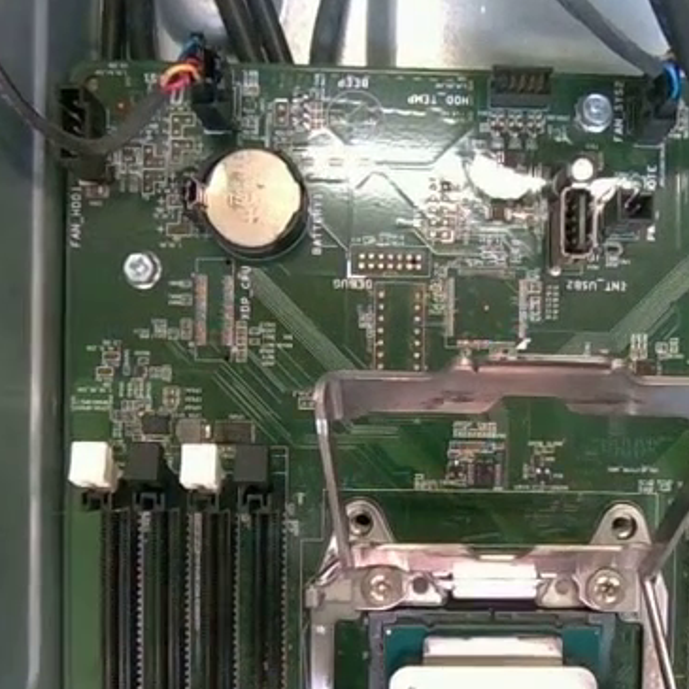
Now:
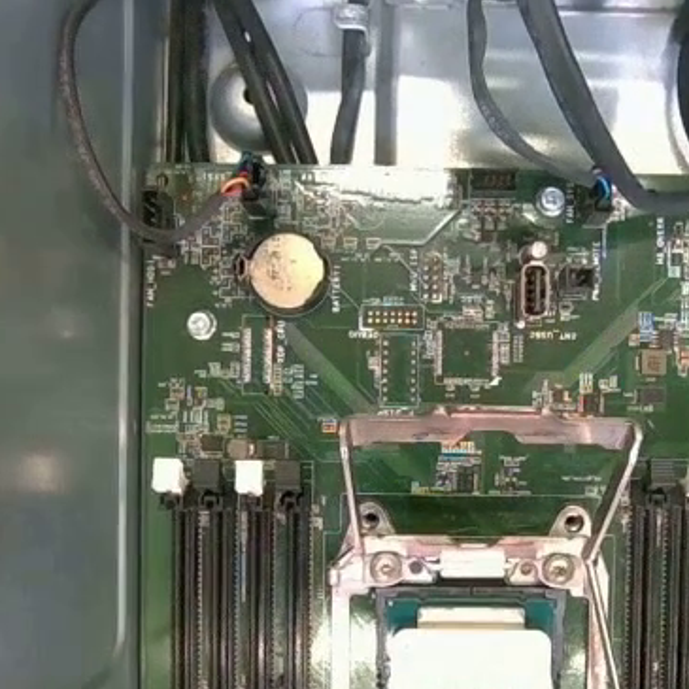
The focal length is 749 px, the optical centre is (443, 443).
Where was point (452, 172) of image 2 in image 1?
[466, 75]
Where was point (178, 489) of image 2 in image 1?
[105, 482]
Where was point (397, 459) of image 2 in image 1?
[396, 444]
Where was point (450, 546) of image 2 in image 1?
[466, 558]
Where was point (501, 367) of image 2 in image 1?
[530, 325]
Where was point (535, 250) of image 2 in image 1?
[577, 170]
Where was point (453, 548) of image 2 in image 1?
[470, 560]
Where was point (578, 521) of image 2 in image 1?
[629, 525]
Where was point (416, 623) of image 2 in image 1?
[421, 658]
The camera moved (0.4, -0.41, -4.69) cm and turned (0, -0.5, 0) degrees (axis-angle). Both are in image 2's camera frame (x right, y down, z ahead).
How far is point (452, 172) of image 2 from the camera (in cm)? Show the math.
In image 1: (466, 75)
Lens distortion: small
Corrected for the turn = (466, 75) rotated by (0, 0.5, 0) degrees = (473, 75)
Shift in y = 75 - 172 = -97 px
Pixels from centre = 75 - 443 = -368 px
Depth = (focal length × move down - pixels from centre × move ahead) / shift = (749 × (-0.41) - (-368) × (-4.69)) / (-97) = (-307.09 - 1725.92) / (-97) = -2033.01 / (-97) = 21.0 cm
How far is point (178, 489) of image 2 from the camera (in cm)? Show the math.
In image 1: (105, 482)
Lens distortion: small
Corrected for the turn = (105, 482) rotated by (0, 0.5, 0) degrees = (113, 482)
Shift in x = 113 - 178 = -65 px
Pixels from centre = 113 - 443 = -330 px
Depth = (focal length × move right - pixels from centre × move ahead) / shift = (749 × 0.4 - (-330) × (-4.69)) / (-65) = (299.6 - 1547.7) / (-65) = -1248.1 / (-65) = 19.2 cm
